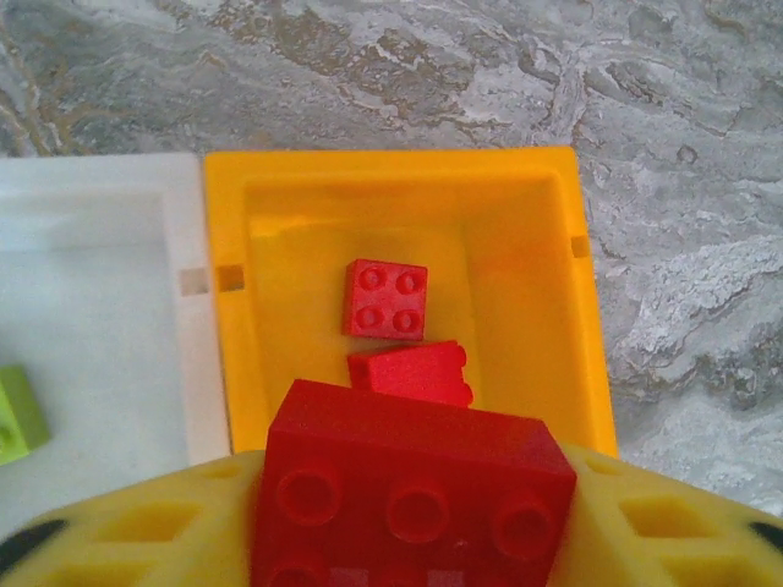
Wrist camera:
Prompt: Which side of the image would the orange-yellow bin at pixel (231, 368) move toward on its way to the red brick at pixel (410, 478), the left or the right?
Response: right

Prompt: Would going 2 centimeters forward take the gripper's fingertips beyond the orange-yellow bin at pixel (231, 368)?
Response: No

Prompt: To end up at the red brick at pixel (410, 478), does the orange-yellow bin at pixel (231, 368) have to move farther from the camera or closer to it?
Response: closer

